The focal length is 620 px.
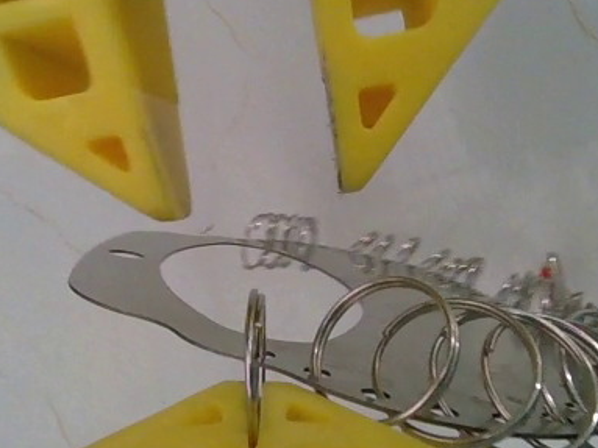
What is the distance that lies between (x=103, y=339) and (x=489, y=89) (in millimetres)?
250

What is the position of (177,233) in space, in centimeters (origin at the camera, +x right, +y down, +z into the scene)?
(-6.5, 0.5, 32.6)

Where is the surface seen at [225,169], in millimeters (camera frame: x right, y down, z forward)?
(-37, -28, 309)

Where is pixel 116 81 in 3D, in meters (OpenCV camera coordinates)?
(-0.024, -0.019, 0.079)

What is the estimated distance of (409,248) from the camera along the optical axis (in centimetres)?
26.9

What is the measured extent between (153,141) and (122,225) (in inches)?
10.67

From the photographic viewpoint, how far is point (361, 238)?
0.916 feet

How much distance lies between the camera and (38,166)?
0.372 meters

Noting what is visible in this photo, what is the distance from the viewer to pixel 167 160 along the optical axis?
0.298 feet

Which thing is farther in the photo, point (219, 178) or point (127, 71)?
point (219, 178)

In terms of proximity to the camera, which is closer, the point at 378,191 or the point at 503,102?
the point at 503,102

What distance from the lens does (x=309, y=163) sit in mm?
288

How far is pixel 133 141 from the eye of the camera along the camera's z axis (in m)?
0.083

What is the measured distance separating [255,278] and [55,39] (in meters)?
0.232

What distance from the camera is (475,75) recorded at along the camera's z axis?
251mm

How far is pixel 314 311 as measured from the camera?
0.959 feet

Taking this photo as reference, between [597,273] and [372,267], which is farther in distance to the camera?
[372,267]

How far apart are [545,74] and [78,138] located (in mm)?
206

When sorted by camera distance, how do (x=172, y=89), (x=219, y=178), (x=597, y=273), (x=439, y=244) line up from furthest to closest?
(x=219, y=178), (x=439, y=244), (x=597, y=273), (x=172, y=89)

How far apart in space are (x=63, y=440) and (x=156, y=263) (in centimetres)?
14.1

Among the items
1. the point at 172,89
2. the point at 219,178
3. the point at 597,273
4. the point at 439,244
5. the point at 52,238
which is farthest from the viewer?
the point at 52,238

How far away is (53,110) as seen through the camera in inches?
3.18
